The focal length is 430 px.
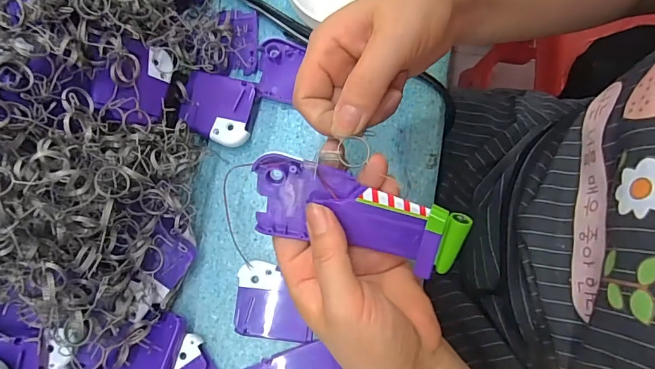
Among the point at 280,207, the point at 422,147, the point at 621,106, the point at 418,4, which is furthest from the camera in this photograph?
the point at 422,147

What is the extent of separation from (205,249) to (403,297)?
0.155 meters

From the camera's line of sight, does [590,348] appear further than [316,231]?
Yes

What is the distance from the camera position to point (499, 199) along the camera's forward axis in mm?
421

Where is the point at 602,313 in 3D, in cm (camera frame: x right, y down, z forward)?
(16.1, 7.5, 26.1)

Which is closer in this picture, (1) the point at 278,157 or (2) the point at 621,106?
(1) the point at 278,157

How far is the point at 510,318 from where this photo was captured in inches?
14.72

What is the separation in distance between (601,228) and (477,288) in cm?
13.6

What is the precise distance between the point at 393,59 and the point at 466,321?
266 millimetres

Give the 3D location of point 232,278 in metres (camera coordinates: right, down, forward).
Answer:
(-0.072, 0.070, 0.320)

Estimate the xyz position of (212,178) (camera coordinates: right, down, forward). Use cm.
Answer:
(-9.2, -0.5, 33.7)

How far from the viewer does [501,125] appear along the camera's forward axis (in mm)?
472

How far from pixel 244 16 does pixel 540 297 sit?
12.77 inches

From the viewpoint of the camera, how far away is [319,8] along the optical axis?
13.91 inches

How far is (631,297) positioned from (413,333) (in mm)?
120

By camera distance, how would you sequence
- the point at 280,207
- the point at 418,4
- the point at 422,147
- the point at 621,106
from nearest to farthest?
the point at 418,4 < the point at 280,207 < the point at 621,106 < the point at 422,147

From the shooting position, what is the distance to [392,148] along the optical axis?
34.3 centimetres

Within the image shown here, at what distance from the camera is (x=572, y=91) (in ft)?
2.204

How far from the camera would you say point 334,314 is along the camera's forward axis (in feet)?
0.735

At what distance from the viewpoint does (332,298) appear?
22.6 cm

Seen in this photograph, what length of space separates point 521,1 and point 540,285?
0.201 meters

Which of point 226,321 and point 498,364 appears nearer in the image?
point 226,321

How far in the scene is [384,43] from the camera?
22.1 centimetres
